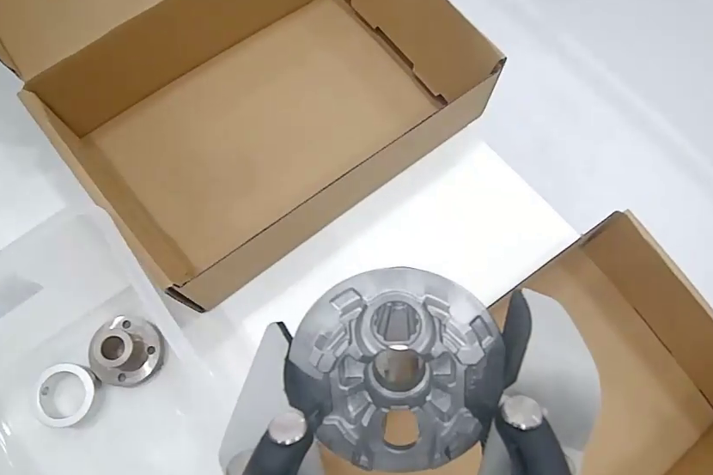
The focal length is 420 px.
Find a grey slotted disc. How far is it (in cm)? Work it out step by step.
Position in the image: (394, 402)
Endpoints: (359, 466), (430, 273)
Span in the image = √((430 − 359)² + (466 − 273)²) = 206 px
Actual span ≈ 5.5 cm
Distance = focal length × actual span / span in the image = 420 × 5.5 / 206 = 11.2 cm
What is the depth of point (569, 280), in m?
0.38
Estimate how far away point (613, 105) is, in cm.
116.5
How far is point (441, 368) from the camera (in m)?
0.11
